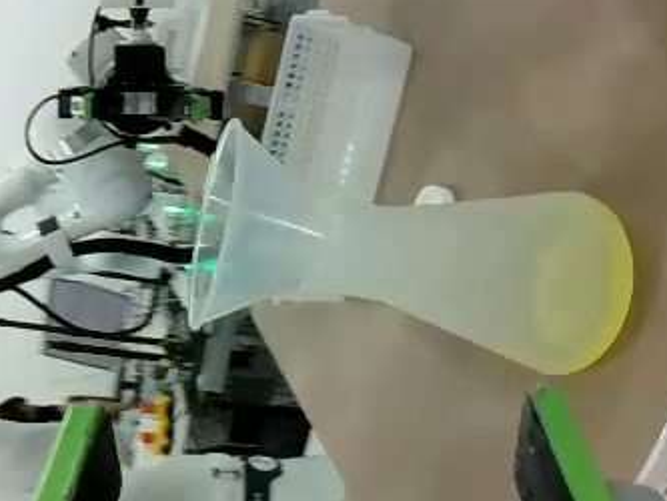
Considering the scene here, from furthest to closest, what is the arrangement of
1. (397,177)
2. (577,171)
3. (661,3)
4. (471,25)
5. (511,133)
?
(397,177) > (471,25) > (511,133) > (577,171) > (661,3)

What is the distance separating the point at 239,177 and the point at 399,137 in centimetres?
37.9

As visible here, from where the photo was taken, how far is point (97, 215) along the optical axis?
808 millimetres

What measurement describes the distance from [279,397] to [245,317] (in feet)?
1.021

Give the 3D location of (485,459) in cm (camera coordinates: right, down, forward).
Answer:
(10.4, 14.2, 47.0)

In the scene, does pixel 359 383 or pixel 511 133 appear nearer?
pixel 511 133

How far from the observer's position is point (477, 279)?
0.348m

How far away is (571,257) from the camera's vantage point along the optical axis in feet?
1.179

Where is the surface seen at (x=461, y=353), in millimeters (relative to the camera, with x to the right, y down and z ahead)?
(95, 76, 523)

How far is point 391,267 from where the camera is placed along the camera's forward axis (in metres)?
0.337

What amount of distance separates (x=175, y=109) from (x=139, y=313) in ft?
6.359

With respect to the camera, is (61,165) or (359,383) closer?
(359,383)

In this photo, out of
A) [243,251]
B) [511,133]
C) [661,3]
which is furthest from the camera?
[511,133]

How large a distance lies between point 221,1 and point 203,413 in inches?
50.41

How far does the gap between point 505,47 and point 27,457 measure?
74.1cm

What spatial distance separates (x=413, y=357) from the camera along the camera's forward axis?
1.928ft

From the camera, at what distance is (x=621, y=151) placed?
0.391m

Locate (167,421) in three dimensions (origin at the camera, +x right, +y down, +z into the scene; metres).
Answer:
(-0.494, 0.517, 2.083)

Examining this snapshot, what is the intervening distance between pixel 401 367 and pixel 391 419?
4.6cm

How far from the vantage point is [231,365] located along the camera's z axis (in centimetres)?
211.8

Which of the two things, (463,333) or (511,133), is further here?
(511,133)

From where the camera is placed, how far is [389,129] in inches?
27.23

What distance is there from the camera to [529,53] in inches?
19.31
